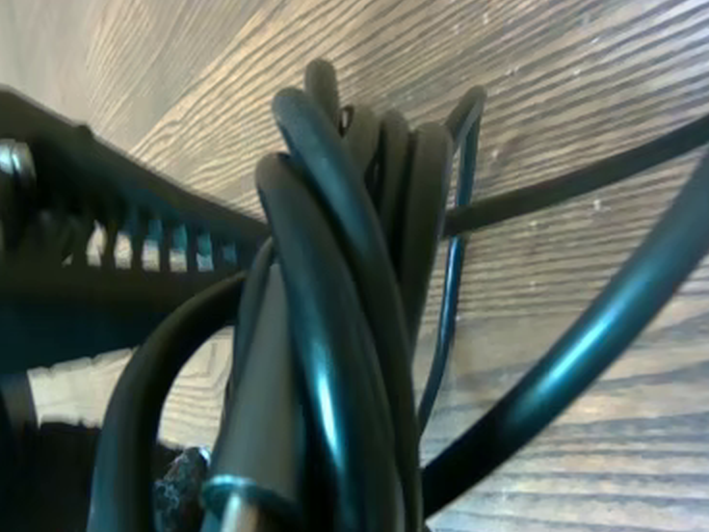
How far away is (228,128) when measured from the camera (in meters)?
0.355

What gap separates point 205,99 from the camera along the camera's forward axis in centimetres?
37.5

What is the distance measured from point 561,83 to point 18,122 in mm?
146

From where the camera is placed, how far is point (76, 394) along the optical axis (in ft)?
2.648

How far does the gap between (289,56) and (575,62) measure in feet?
0.500

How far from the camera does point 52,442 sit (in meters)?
0.169

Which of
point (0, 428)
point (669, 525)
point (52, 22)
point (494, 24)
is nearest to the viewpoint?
point (0, 428)

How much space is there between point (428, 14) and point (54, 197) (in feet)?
0.496

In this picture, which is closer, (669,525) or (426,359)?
(669,525)

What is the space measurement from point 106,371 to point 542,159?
58.8cm

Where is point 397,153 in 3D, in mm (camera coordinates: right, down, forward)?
(7, -18, 103)

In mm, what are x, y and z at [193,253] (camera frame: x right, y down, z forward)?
(-34, -3, 127)

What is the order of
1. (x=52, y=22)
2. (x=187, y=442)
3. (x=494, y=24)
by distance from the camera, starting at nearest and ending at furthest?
(x=494, y=24) < (x=187, y=442) < (x=52, y=22)

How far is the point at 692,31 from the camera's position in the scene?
6.17 inches

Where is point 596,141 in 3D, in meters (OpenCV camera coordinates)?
(0.067, -0.035, 0.180)

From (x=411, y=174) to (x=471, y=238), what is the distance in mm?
126

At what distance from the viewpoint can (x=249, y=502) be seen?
0.062 meters

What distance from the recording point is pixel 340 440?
2.60 inches

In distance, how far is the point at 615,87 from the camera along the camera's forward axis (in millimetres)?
174

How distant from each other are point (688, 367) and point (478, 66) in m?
0.109

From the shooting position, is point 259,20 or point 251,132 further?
point 251,132

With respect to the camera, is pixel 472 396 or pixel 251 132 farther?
pixel 251 132

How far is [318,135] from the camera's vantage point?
88 mm
